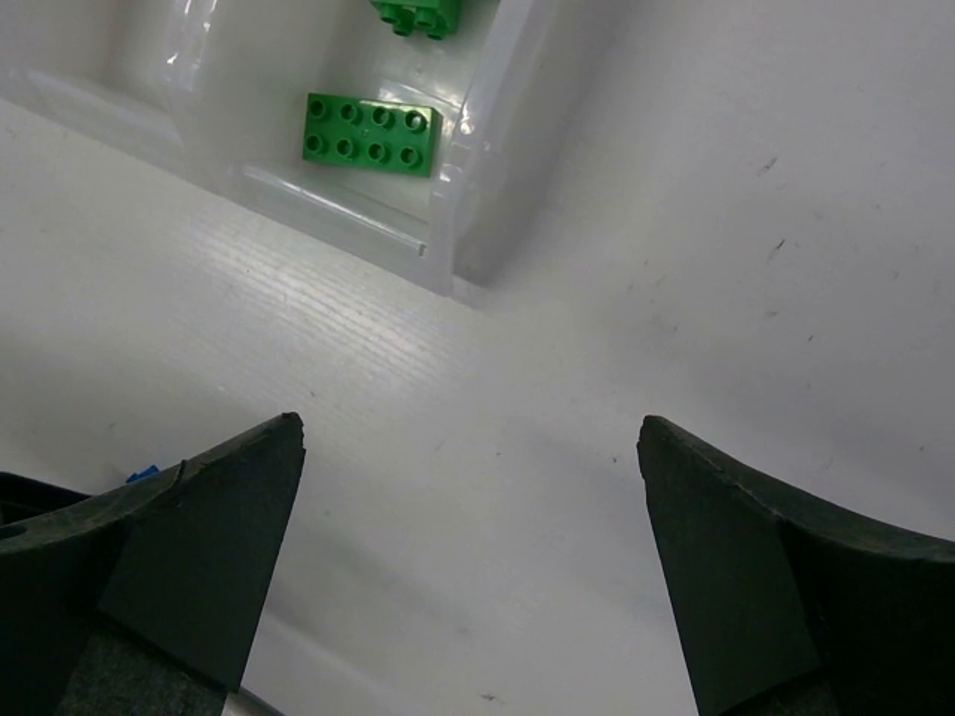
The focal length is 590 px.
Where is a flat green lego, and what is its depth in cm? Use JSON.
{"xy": [369, 134], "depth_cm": 27.8}
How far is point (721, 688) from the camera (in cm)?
9.7
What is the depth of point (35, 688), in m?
0.067
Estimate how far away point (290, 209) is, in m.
0.264
